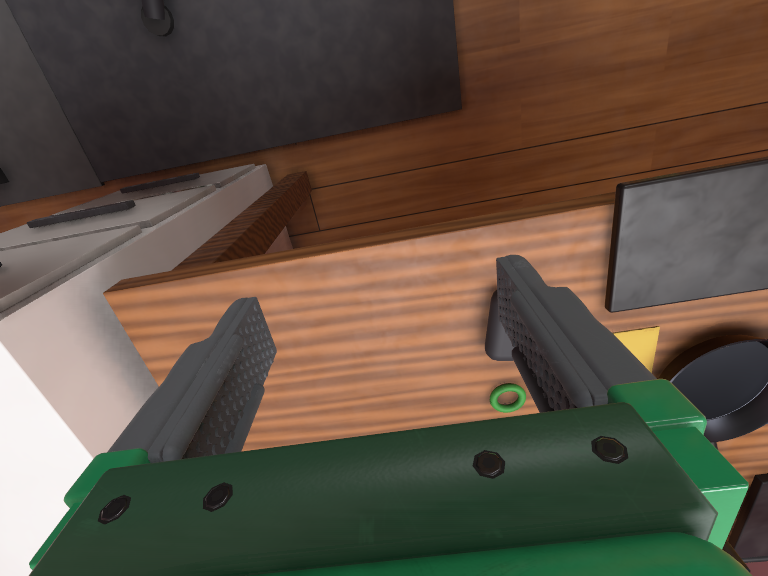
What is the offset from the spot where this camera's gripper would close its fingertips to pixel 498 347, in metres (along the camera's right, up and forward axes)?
(0.126, -0.057, 0.254)

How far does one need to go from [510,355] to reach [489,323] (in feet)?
0.142

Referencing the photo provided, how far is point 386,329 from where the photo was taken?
0.431 m

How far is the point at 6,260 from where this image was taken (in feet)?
1.635

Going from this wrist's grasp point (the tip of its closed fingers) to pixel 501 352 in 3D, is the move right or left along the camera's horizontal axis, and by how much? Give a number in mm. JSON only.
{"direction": "right", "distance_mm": 130}

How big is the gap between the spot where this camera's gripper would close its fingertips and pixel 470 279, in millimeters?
266

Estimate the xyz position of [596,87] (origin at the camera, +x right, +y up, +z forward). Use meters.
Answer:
(0.566, 0.534, 0.997)

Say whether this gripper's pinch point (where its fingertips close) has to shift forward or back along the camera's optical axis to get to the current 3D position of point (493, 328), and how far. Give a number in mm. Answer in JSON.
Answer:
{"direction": "forward", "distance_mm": 248}

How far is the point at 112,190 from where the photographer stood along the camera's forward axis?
1.122 metres

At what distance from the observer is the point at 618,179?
1107 millimetres

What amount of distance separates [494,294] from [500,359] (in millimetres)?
77

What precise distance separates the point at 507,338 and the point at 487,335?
0.073 ft

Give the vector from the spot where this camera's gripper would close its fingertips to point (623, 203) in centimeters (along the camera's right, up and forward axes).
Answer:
(22.6, 8.7, 19.7)

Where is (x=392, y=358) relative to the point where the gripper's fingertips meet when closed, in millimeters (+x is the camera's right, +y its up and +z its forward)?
(12, -77, 296)

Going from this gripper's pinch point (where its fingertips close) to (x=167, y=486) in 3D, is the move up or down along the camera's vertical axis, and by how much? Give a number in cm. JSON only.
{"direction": "down", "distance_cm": 2.6}

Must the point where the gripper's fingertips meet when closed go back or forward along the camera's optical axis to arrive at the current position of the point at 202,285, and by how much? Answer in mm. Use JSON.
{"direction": "forward", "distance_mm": 251}

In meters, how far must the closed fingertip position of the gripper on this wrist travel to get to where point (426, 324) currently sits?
0.281

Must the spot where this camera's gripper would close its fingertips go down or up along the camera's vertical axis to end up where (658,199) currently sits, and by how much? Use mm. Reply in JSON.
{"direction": "up", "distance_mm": 90}

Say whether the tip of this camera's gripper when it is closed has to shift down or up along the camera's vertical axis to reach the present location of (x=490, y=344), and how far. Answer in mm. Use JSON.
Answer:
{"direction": "down", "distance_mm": 54}

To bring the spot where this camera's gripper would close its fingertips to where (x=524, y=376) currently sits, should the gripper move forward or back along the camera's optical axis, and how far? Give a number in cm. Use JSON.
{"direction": "back", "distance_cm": 3.5}
